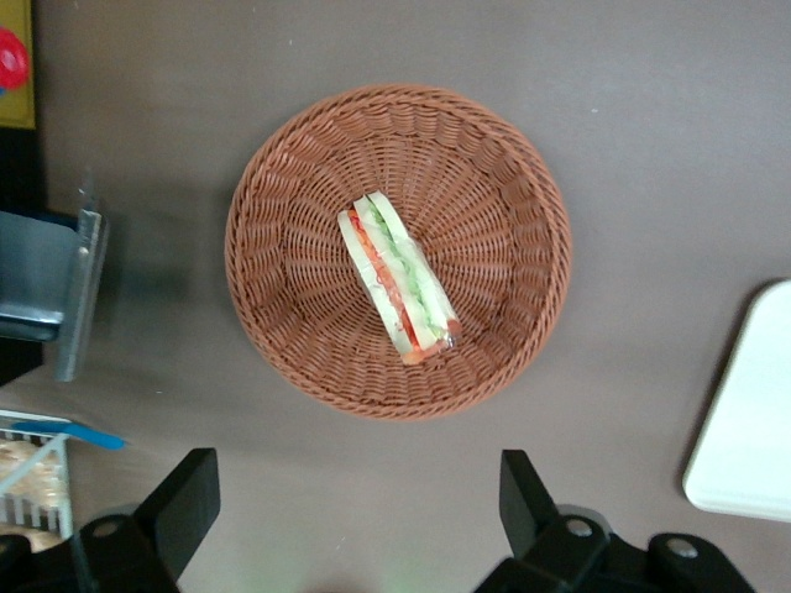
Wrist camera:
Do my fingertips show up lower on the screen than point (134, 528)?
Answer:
no
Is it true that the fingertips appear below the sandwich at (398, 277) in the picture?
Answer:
yes
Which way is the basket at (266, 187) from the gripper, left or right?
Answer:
left
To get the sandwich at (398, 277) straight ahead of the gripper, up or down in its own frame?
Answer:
up
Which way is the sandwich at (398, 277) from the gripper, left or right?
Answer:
right
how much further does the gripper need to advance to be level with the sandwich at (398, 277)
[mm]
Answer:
224 millimetres
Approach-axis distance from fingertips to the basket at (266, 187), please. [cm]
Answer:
26.1 centimetres
